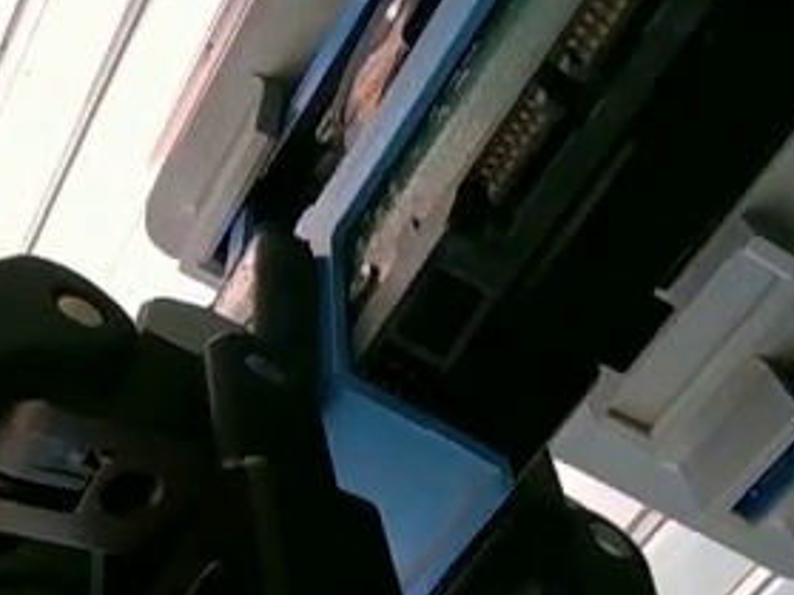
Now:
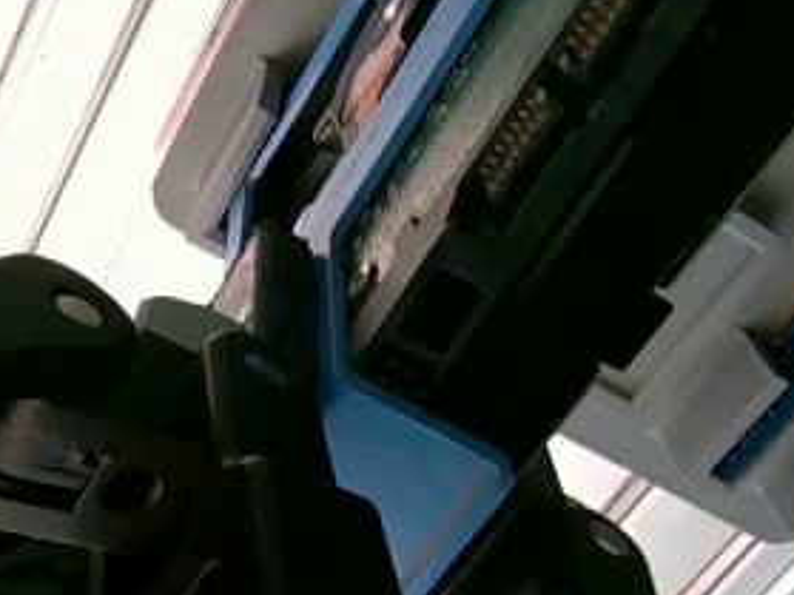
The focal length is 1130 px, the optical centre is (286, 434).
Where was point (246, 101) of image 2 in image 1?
[243, 119]
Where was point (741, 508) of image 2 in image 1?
[762, 544]
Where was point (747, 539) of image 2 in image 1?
[766, 573]
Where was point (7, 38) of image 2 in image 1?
out of view
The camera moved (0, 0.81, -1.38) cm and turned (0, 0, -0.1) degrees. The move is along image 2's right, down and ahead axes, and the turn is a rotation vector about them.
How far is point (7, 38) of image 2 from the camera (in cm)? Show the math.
In image 1: out of view, so can't triangulate
Estimated depth ~ 26.1 cm
